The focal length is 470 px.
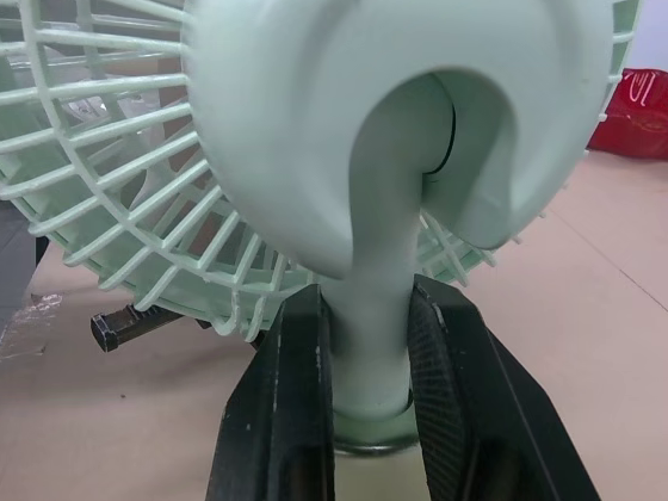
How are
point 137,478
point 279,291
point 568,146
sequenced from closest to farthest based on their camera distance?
point 568,146
point 279,291
point 137,478

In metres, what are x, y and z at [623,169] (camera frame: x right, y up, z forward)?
(0.277, 0.077, 0.450)

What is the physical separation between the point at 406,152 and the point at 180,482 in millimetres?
178

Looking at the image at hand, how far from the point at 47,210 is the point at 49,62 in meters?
0.025

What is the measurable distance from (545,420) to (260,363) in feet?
0.130

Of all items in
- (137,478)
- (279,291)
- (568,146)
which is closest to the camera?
(568,146)

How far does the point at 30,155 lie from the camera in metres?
0.078

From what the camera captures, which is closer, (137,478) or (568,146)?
(568,146)

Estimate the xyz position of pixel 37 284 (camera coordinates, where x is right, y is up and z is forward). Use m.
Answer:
(-0.188, -0.022, 0.294)

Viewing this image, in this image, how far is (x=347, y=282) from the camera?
79mm

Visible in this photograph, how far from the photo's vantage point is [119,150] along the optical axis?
0.083 metres

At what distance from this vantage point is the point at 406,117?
0.062 m

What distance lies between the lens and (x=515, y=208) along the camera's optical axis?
63 mm

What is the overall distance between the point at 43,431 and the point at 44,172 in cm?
17.8

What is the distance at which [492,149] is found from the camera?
0.061 meters

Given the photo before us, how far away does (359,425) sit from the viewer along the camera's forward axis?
0.100 meters

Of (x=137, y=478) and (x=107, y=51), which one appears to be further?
(x=137, y=478)

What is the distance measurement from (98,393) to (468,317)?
21.2cm

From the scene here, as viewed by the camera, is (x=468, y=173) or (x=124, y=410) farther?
(x=124, y=410)

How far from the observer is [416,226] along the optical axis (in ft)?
0.252

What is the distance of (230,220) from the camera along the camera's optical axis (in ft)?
0.291

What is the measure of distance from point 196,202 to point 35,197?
0.088ft

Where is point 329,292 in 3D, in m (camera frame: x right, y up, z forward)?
(-0.001, -0.007, 0.082)
